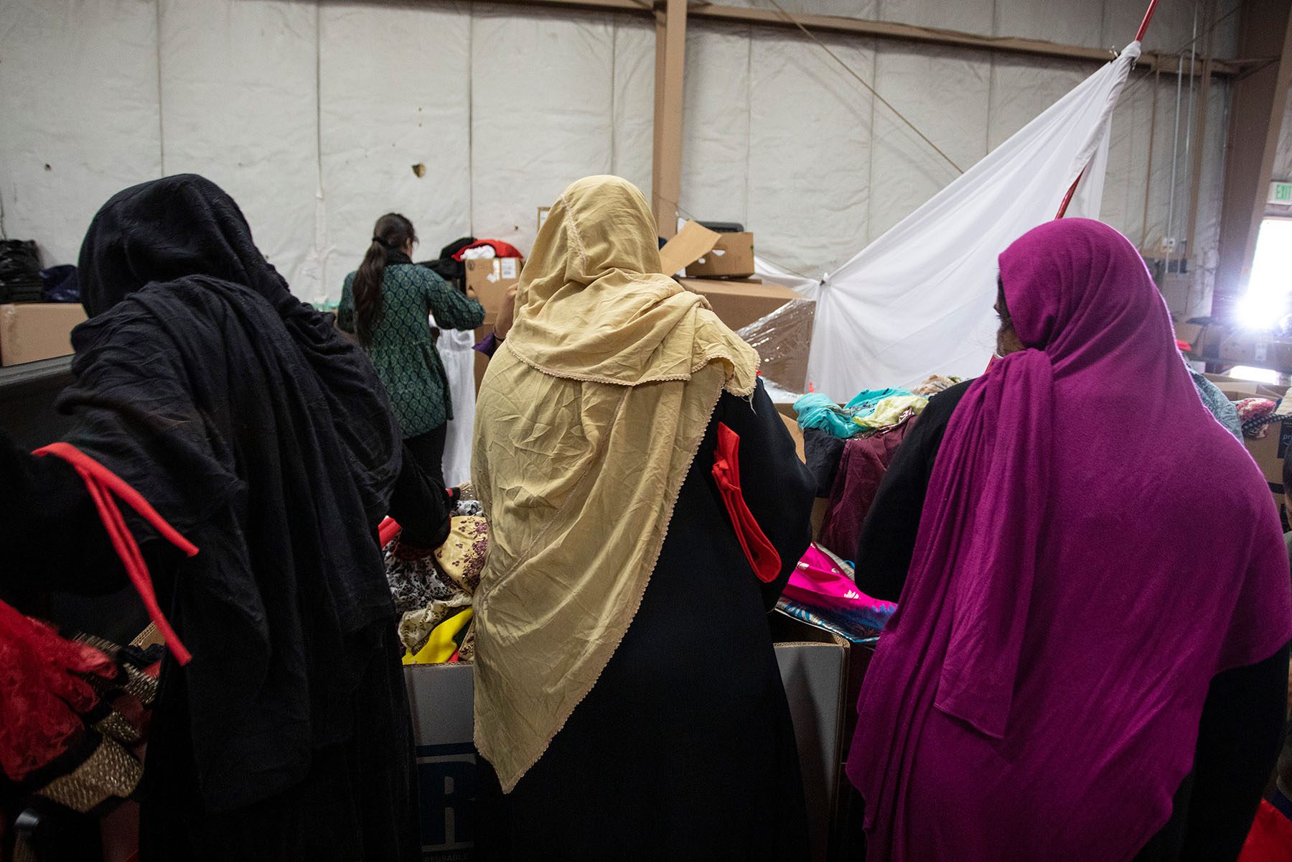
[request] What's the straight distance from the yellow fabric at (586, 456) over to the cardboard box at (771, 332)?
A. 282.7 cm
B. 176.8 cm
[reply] B
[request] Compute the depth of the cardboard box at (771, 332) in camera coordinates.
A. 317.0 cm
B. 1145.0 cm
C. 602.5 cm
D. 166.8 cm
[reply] A
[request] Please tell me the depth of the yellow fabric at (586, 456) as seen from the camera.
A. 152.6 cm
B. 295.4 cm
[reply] A
